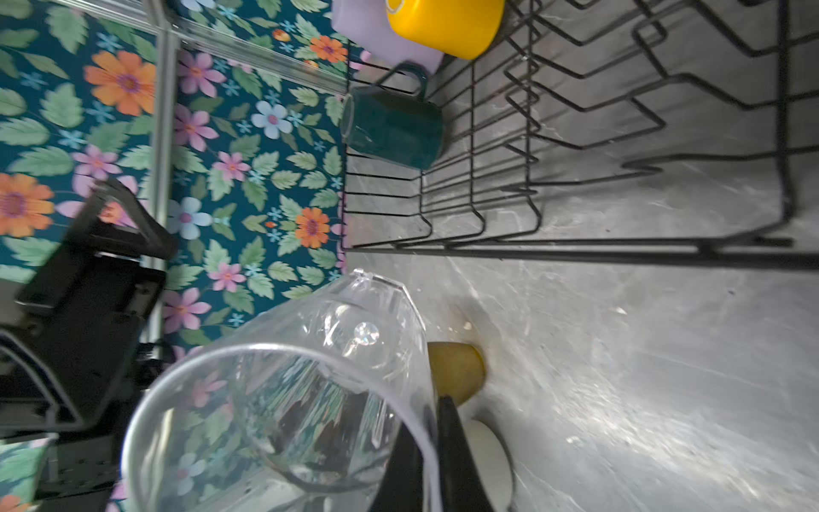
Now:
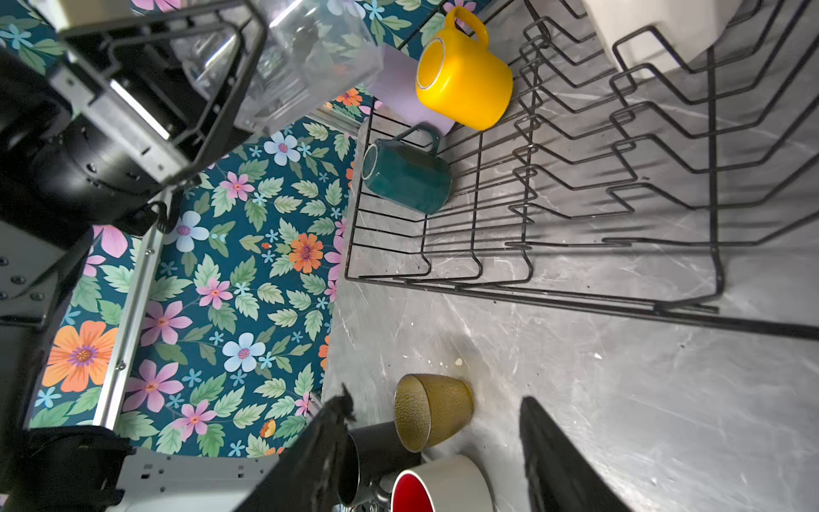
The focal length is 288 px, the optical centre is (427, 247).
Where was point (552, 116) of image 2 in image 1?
[556, 22]
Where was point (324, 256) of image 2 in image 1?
[330, 229]
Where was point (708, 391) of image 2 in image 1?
[766, 346]
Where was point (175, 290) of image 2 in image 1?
[188, 278]
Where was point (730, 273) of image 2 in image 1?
[802, 192]
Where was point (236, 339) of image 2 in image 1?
[254, 319]
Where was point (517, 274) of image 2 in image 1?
[523, 225]
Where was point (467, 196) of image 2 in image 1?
[462, 141]
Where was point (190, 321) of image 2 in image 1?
[208, 306]
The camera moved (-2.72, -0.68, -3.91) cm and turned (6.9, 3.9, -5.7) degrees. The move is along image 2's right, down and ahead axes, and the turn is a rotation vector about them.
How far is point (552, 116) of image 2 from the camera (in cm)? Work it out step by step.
Same point in image 1: (556, 22)
Lens distortion: small, but non-square pixels can throw off triangulation
Estimated depth ≈ 33.3 cm
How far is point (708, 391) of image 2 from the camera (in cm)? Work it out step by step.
Same point in image 1: (766, 346)
Lens distortion: small
With the camera's turn undone = (766, 346) rotated by (-6.9, -3.9, 5.7) degrees = (727, 410)
Shift in x = 727 - 708 = 19 px
Pixels from centre = 727 - 427 = 300 px
Depth = (focal length × move right - pixels from centre × move ahead) / shift = (288 × (-2.72) - 300 × (-3.91)) / 19 = (-783.36 - (-1173)) / 19 = 389.64 / 19 = 20.5 cm
